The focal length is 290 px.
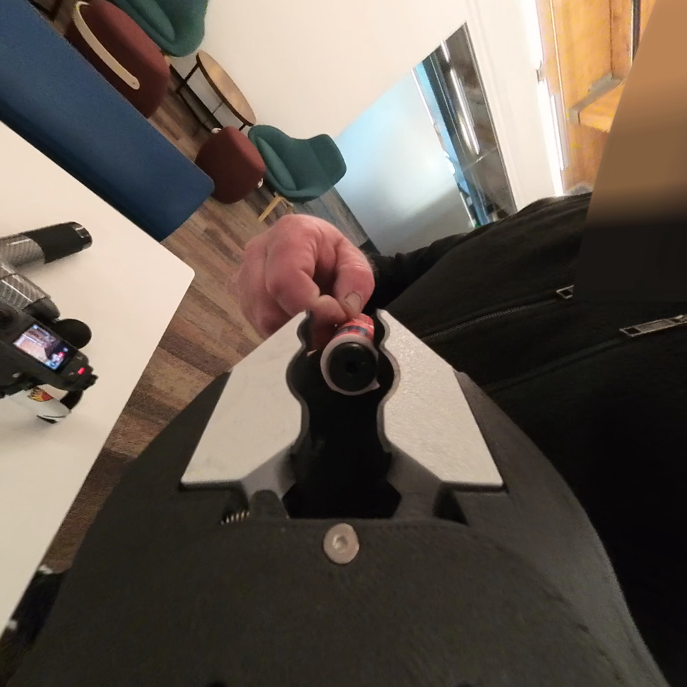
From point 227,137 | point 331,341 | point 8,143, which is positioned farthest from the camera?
point 227,137

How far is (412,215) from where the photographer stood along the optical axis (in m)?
3.856

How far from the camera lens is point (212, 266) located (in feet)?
6.429

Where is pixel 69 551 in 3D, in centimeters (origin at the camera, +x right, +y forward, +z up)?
(-80.9, 85.3, -61.7)

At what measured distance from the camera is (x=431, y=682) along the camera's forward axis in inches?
1.43

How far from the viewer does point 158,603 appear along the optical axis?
4.3 cm

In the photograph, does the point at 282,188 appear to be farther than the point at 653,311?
Yes

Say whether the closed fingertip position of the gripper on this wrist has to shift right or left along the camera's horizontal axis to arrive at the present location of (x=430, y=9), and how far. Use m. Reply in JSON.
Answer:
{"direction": "right", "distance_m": 0.765}

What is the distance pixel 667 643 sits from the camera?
0.407 feet

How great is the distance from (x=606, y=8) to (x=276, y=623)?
4496mm

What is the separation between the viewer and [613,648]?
4.1 cm

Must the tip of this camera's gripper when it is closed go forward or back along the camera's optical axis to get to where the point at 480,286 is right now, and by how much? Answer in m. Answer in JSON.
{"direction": "forward", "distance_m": 0.100}

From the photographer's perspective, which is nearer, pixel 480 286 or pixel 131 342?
pixel 480 286

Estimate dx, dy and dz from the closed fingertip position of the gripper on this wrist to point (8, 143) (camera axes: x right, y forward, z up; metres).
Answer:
(-0.618, 0.380, 0.353)

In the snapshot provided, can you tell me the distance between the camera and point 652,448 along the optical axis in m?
0.141

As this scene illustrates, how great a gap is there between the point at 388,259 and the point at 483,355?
0.253 metres

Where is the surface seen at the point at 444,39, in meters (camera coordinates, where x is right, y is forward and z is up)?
(0.935, 2.658, 2.799)

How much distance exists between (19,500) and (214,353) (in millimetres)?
1339

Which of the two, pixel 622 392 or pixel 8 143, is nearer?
pixel 622 392

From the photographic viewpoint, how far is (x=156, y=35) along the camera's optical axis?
2028 millimetres

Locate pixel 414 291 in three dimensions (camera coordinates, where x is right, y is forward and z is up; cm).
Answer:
(7.5, 30.6, 5.6)

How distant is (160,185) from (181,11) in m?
2.694

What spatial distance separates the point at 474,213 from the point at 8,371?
4.575m

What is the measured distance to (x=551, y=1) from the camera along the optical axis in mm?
2475

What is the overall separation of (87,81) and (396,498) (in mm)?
1001

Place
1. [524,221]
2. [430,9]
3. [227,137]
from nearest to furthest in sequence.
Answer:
[524,221] < [227,137] < [430,9]

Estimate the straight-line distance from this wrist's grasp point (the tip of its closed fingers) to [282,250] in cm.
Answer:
6.0
